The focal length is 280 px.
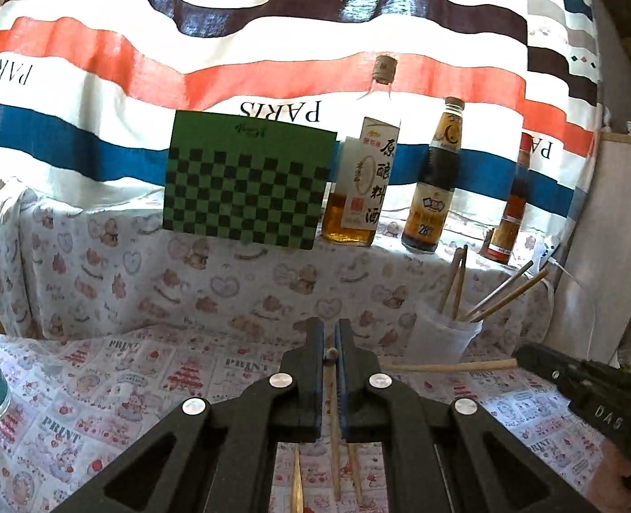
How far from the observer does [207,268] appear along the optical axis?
314mm

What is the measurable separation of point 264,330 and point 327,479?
215mm

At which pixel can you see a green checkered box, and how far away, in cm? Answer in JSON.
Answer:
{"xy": [245, 183], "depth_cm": 27.3}

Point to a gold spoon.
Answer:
(297, 496)

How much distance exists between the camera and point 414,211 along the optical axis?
0.39m

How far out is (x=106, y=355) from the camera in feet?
0.88

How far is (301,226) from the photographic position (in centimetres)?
30.0

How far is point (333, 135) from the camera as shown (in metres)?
0.27

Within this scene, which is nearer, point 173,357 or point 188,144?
point 188,144

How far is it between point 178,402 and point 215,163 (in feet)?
0.81

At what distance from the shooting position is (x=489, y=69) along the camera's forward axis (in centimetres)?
28.6

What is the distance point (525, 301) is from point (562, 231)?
180 mm

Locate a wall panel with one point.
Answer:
(608,246)

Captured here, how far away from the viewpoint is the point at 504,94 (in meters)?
0.29

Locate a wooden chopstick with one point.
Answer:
(334, 410)

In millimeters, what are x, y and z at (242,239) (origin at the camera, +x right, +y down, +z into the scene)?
(-80, -18, 297)

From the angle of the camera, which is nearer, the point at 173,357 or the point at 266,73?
the point at 173,357

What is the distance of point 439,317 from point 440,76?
0.35m

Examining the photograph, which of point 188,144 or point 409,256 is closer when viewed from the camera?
point 188,144

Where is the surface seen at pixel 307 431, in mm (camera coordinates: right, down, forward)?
(-3, 49, 67)

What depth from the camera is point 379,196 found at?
13.57 inches
